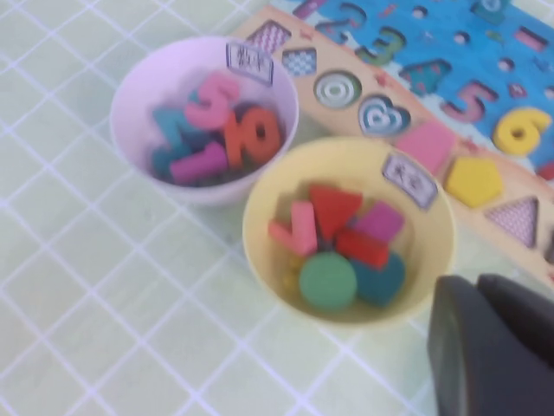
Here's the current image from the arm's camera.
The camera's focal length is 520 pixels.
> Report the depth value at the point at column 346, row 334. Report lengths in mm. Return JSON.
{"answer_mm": 317}
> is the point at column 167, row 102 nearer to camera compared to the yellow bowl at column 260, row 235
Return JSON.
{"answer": false}
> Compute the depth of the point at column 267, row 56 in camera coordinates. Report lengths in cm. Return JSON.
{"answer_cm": 35.1}
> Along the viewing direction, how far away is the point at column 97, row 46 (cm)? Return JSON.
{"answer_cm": 42.7}
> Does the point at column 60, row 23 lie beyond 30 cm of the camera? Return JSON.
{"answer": true}
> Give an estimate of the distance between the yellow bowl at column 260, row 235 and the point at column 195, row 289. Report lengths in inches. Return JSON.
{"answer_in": 2.3}
